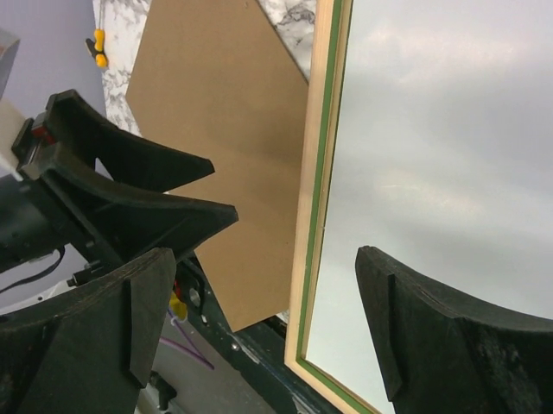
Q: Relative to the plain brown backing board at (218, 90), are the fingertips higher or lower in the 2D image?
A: lower
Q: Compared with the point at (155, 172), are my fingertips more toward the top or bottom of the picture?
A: bottom
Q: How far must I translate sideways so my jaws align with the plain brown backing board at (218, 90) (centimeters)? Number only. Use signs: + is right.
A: -5.8
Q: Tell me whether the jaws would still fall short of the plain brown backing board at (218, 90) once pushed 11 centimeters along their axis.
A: yes
